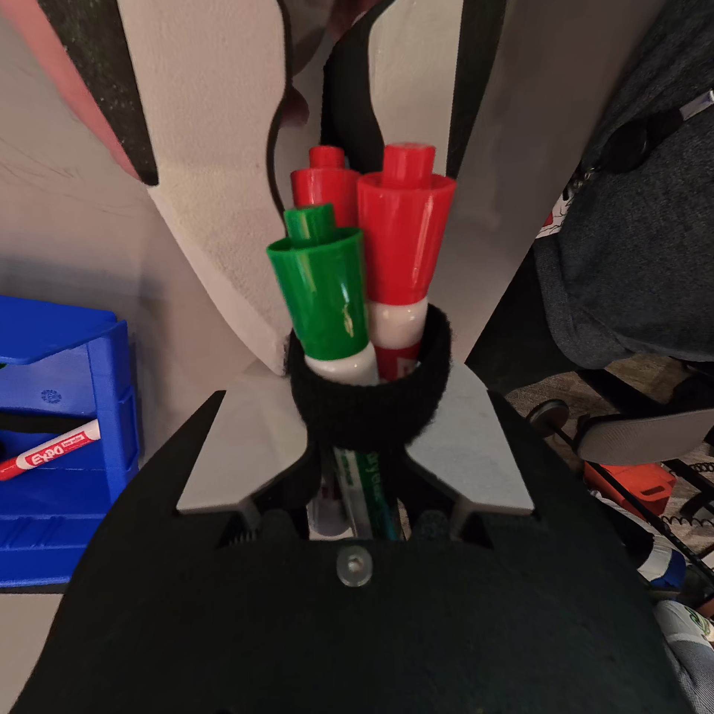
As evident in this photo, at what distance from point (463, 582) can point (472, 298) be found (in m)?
0.294

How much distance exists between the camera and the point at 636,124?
0.698 feet

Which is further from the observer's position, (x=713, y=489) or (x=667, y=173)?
(x=713, y=489)

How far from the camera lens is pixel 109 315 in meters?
0.239

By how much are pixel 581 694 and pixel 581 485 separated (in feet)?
0.120

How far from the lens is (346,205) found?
6.7 cm

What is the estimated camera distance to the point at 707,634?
1079 millimetres

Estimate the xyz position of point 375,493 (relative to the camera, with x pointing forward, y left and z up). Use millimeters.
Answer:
(89, -5, -40)

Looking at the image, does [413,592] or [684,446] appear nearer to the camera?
[413,592]

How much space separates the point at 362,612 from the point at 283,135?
0.865 ft

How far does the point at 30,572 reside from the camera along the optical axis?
240mm

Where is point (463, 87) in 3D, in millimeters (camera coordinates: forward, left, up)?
(76, -27, 68)

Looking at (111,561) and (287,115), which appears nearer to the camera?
(111,561)

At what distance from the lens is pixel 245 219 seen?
0.067m

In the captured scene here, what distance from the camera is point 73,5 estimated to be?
45mm

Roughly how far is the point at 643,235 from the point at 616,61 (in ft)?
0.443

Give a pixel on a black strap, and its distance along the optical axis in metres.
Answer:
(370, 409), 0.065 metres

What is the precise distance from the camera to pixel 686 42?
0.615 feet
